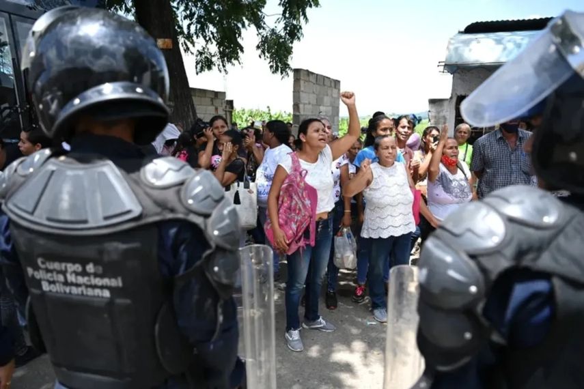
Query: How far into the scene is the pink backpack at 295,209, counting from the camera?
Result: 3.81 m
